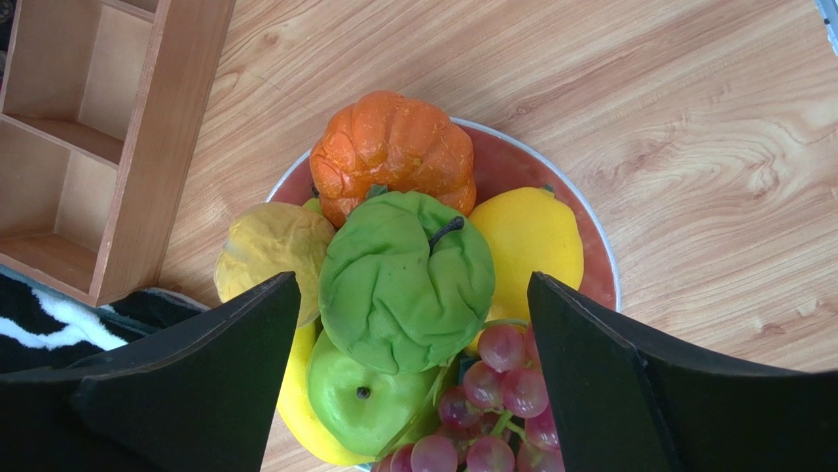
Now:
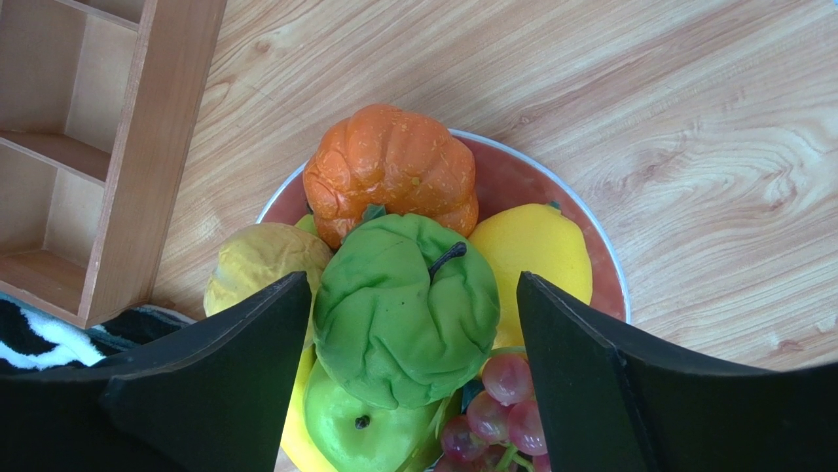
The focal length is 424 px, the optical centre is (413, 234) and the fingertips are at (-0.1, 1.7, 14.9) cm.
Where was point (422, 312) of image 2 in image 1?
[422, 277]
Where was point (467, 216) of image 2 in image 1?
[465, 198]
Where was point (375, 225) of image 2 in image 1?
[378, 200]
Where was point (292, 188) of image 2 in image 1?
[298, 173]
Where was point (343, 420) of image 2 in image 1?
[345, 391]
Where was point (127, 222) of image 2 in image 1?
[138, 205]
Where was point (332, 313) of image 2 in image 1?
[337, 278]
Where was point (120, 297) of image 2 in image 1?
[129, 278]
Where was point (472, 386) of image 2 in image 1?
[468, 357]
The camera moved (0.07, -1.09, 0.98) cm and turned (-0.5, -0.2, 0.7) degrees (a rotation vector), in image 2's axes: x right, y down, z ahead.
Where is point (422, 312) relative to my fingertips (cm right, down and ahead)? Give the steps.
In image 1: (422, 277)
Lens distortion: small
Without the rotation = (422, 277) rotated by (0.5, 0.2, -0.7) degrees = (424, 273)
Disparity in y = 273 - 312 = -39 px
Pixels from centre = 273 - 234 = 39 px
Depth = (focal length * move down - pixels from centre * move ahead) / disparity = (424 * (-1.09) - 39 * 0.98) / (-39) = (-462.16 - 38.22) / (-39) = -500.38 / (-39) = 12.8 cm
Right of the camera = (x - centre x) * depth / focal length = (422 - 413) * 12.8 / 424 = 0.3 cm
Down from the camera = (y - centre y) * depth / focal length = (312 - 234) * 12.8 / 424 = 2.4 cm
Offset = (right, down, depth) - fingertips = (0.3, 2.4, 12.8) - (-0.1, 1.7, 14.9) = (0.4, 0.7, -2.1) cm
Between the fingers? maybe
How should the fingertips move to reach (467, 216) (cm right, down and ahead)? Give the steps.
In image 1: (465, 198)
Lens distortion: small
Without the rotation = (465, 198) rotated by (0.5, 0.2, -0.7) degrees = (466, 194)
Disparity in y = 194 - 216 = -22 px
Pixels from centre = 194 - 234 = -40 px
Depth = (focal length * move down - pixels from centre * move ahead) / disparity = (424 * (-1.09) - (-40) * 0.98) / (-22) = (-462.16 - (-39.2)) / (-22) = -422.96 / (-22) = 19.2 cm
Right of the camera = (x - centre x) * depth / focal length = (467 - 413) * 19.2 / 424 = 2.4 cm
Down from the camera = (y - centre y) * depth / focal length = (216 - 234) * 19.2 / 424 = -0.8 cm
Offset = (right, down, depth) - fingertips = (2.4, -0.8, 19.2) - (-0.1, 1.7, 14.9) = (2.5, -2.5, 4.3) cm
Between the fingers? no
